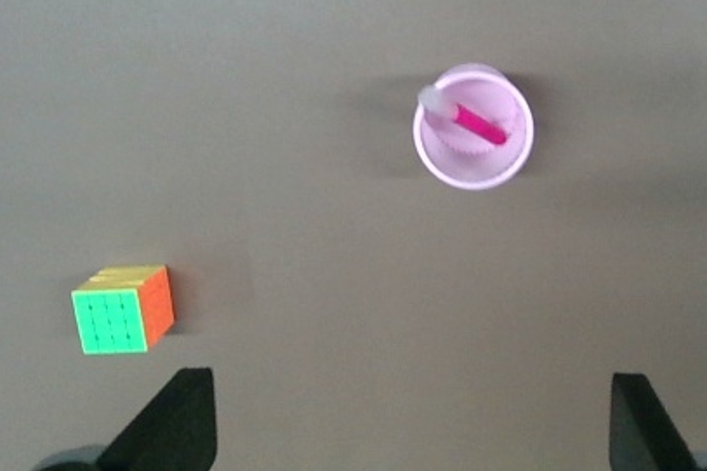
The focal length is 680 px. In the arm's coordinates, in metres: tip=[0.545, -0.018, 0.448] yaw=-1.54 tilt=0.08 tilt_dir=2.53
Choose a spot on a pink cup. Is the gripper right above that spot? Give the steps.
Pink cup: at (459, 159)
Going straight down, the gripper lands at: (464, 159)
Error right in the picture: about -0.005 m
Error up in the picture: about 0.000 m
Picture right, in the arm's axes = (cos(yaw), sin(yaw)) = (cos(-1.54), sin(-1.54)) = (0.031, -1.000)
Picture up, in the arm's axes = (-sin(yaw), cos(yaw)) = (1.000, 0.031)
Move = error right * picture right + error up * picture up = -0.005 * (0.031, -1.000) + 0.000 * (1.000, 0.031) = (0.000, 0.005) m
New position = tip + move = (0.545, -0.018) + (0.000, 0.005) = (0.545, -0.013) m
Length of the move = sqrt(0.000^2 + 0.005^2) = 0.005 m
Lined up (within 0.02 m)? 0.005 < 0.02, so yes
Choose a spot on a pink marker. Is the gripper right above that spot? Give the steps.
Pink marker: at (433, 98)
Going straight down, the gripper lands at: (464, 159)
Error right in the picture: about -0.019 m
Error up in the picture: about 0.057 m
Picture right, in the arm's axes = (cos(yaw), sin(yaw)) = (cos(-1.54), sin(-1.54)) = (0.031, -1.000)
Picture up, in the arm's axes = (-sin(yaw), cos(yaw)) = (1.000, 0.031)
Move = error right * picture right + error up * picture up = -0.019 * (0.031, -1.000) + 0.057 * (1.000, 0.031) = (0.056, 0.021) m
New position = tip + move = (0.545, -0.018) + (0.056, 0.021) = (0.601, 0.003) m
Length of the move = sqrt(0.056^2 + 0.021^2) = 0.060 m
Lined up (within 0.02 m)? 0.060 >= 0.02, so no
